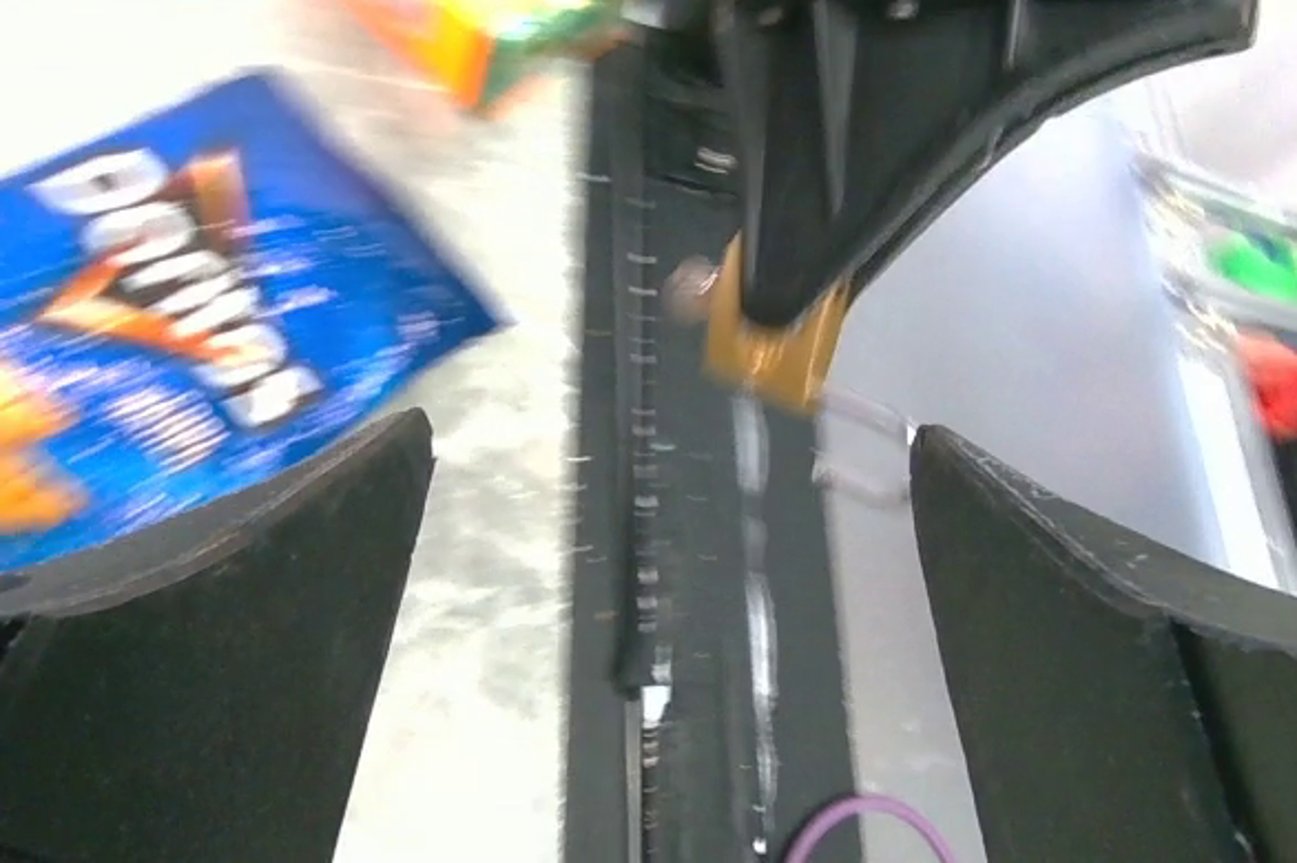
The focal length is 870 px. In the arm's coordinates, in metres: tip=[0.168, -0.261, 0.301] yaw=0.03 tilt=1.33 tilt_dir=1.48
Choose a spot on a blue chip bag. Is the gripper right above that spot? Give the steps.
Blue chip bag: pixel (218, 293)
Going straight down, the gripper lands at: (419, 612)
Error right in the image ~ -0.106 m
Error up in the image ~ 0.118 m
Image right, in the arm's axes = (cos(yaw), sin(yaw)) = (cos(0.03), sin(0.03)) = (1.000, 0.030)
Image up, in the arm's axes = (-sin(yaw), cos(yaw)) = (-0.030, 1.000)
Move = error right * image right + error up * image up = -0.106 * (1.000, 0.030) + 0.118 * (-0.030, 1.000) = (-0.110, 0.115) m
Goal = tip + move = (0.168, -0.261) + (-0.110, 0.115) = (0.058, -0.146) m
Length of the move = sqrt((-0.110)**2 + 0.115**2) = 0.159 m
Lined up (within 0.02 m)? 0.159 >= 0.02, so no
